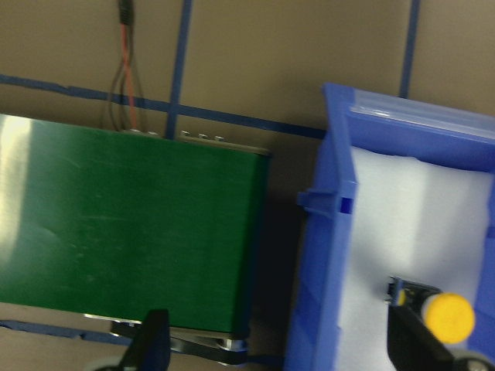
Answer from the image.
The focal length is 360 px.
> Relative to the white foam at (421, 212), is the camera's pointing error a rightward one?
No
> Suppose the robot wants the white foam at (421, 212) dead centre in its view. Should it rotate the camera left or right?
Right
